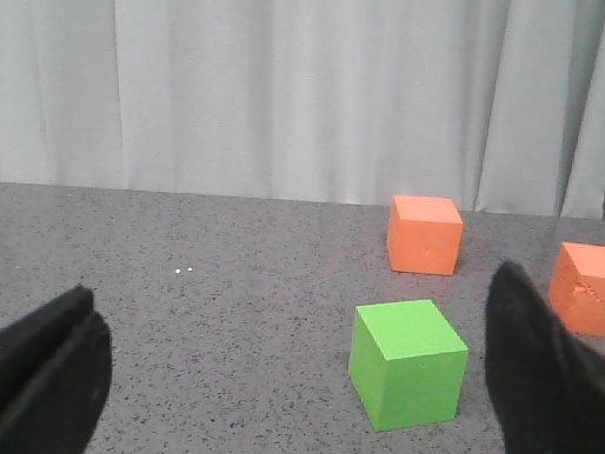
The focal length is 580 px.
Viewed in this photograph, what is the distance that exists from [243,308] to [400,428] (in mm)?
177

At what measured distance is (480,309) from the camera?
535mm

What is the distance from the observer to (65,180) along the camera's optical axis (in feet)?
2.376

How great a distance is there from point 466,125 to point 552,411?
64.2 cm

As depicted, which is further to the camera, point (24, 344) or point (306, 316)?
point (306, 316)

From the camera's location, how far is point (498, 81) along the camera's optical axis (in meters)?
0.648

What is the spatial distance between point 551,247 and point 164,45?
494 mm

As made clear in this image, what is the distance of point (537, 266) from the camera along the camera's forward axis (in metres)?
0.615

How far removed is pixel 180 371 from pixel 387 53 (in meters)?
0.416

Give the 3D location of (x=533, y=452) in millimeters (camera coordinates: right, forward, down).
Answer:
(35, 88, 34)

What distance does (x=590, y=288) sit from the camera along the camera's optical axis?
1.608 feet

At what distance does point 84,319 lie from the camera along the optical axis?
0.296ft

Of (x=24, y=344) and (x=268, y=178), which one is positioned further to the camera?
(x=268, y=178)

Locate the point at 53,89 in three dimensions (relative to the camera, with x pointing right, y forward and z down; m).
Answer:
(-0.289, 0.674, -0.159)

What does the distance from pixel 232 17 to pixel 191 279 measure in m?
0.298

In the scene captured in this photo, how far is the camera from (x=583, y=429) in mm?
77

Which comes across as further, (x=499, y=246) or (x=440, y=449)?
(x=499, y=246)

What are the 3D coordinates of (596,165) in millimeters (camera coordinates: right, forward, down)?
(357, 699, -75)

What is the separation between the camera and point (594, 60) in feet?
2.121

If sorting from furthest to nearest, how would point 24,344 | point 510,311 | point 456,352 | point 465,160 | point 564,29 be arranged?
point 465,160 > point 564,29 > point 456,352 > point 510,311 > point 24,344

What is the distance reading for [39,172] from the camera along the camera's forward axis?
72.1 centimetres

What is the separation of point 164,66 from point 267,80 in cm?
11.9

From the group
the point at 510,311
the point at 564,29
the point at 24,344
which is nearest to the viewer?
the point at 24,344
